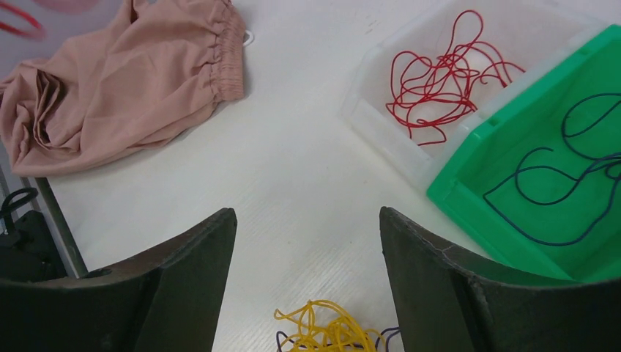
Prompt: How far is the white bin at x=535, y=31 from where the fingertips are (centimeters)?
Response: Around 28.1 centimeters to the white bin at x=535, y=31.

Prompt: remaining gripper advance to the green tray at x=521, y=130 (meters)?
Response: Estimated 0.108 meters.

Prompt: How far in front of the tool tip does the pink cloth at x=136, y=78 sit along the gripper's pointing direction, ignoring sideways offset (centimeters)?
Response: Approx. 27.8 centimeters.

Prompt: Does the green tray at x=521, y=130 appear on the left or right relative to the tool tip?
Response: Hmm, right.

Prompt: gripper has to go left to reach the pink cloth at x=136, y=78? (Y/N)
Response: Y.

